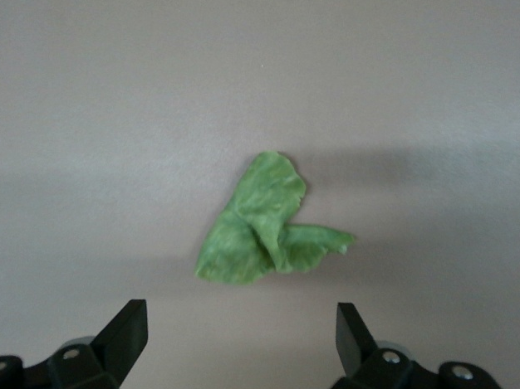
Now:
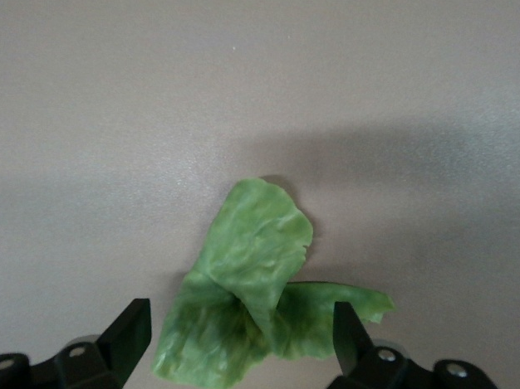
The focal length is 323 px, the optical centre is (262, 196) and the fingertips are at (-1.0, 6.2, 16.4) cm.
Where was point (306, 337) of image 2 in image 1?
[297, 258]
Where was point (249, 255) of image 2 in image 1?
[264, 200]
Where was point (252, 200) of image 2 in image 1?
[269, 165]
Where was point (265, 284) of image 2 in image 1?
[273, 219]
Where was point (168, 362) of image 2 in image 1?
[205, 268]
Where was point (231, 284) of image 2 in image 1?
[251, 218]
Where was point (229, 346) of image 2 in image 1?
[246, 259]
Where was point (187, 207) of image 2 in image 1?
[222, 169]
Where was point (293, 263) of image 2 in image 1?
[291, 207]
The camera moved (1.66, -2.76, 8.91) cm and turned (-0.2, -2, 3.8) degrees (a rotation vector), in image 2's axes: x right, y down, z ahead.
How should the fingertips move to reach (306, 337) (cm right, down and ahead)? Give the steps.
Same point in image 1: (297, 258)
Lens distortion: small
With the camera's turn undone = (297, 258) rotated by (0.2, 2, -3.8) degrees = (312, 254)
Shift in y = 254 - 337 = -83 px
Pixels from centre = 254 - 196 = 58 px
Depth = (focal length * move down - pixels from centre * move ahead) / shift = (323 * (-2.76) - 58 * 8.91) / (-83) = (-891.48 - 516.78) / (-83) = -1408.26 / (-83) = 17.0 cm
Right of the camera = (x - centre x) * depth / focal length = (306 - 262) * 17.0 / 323 = 2.3 cm
Down from the camera = (y - centre y) * depth / focal length = (337 - 196) * 17.0 / 323 = 7.4 cm
From the fingertips = (right, down, depth) - fingertips = (2.3, 7.4, 17.0) - (-1.0, 6.2, 16.4) = (3.3, 1.2, 0.6) cm
Would the fingertips close on that exact spot? maybe
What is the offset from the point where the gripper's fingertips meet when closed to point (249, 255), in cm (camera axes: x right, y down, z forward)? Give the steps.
Same point in image 1: (264, 200)
Lens distortion: small
With the camera's turn undone = (264, 200) rotated by (0.2, 2, -3.8) degrees = (275, 198)
Shift in y = 198 - 255 = -57 px
Pixels from centre = 198 - 196 = 2 px
Depth = (focal length * move down - pixels from centre * move ahead) / shift = (323 * (-2.76) - 2 * 8.91) / (-57) = (-891.48 - 17.82) / (-57) = -909.3 / (-57) = 16.0 cm
Right of the camera = (x - centre x) * depth / focal length = (249 - 262) * 16.0 / 323 = -0.6 cm
Down from the camera = (y - centre y) * depth / focal length = (255 - 196) * 16.0 / 323 = 2.9 cm
From the fingertips = (right, down, depth) - fingertips = (-0.6, 2.9, 16.0) - (-1.0, 6.2, 16.4) = (0.4, -3.3, -0.4) cm
Would the fingertips close on that exact spot? no
